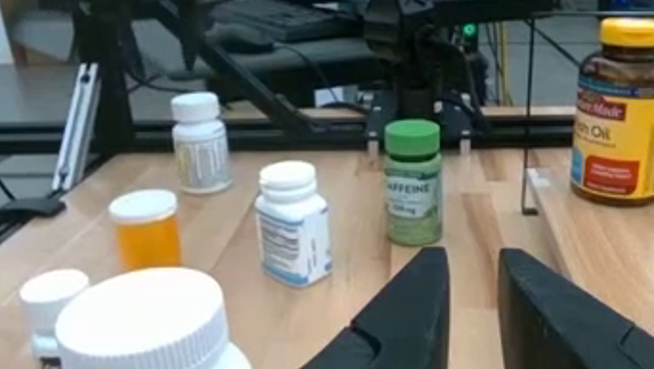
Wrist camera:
I'd like the distance from the camera to the point at (215, 236). Tell me briefly. The point at (215, 236) lies at roughly 56.2 centimetres from the camera.
What's the z-distance of the point at (140, 184) from the camera? Tell me briefly. Measured from the camera, the point at (140, 184) is 70.3 centimetres away.
Say the depth of the point at (132, 331). Tell me briefly. The distance from the camera to the point at (132, 331) is 20.4 centimetres.
